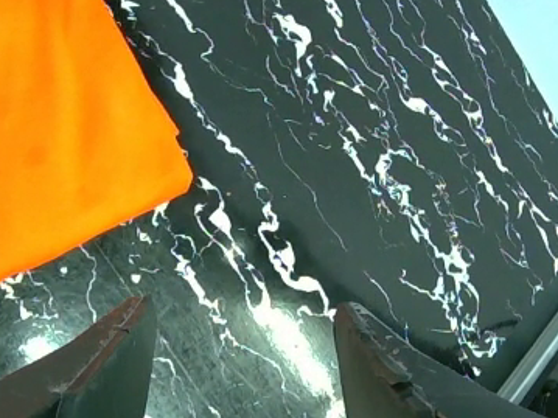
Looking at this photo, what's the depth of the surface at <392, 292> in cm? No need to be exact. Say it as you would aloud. fifty-two centimetres
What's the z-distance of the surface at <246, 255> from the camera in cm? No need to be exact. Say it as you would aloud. forty-six centimetres
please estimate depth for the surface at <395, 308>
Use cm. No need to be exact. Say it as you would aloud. fifty-two centimetres
